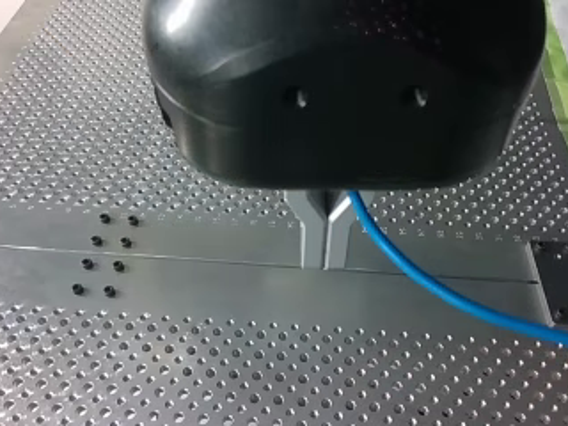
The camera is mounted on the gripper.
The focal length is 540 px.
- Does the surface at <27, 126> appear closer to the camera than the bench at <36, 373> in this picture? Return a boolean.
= false
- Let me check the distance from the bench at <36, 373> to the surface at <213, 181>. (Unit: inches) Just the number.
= 10.6
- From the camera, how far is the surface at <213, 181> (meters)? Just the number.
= 0.618
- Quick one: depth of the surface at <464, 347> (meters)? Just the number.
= 0.485
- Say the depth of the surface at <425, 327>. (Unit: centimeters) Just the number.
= 49.6
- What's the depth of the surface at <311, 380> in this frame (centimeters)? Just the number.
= 45.8
